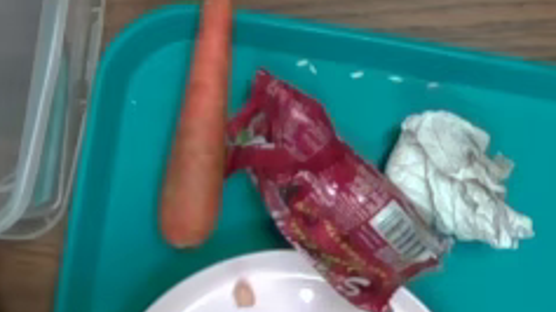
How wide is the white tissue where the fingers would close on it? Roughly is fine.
42 millimeters.
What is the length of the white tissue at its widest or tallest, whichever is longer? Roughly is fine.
77 millimeters.
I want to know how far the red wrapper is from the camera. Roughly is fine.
375 millimeters.
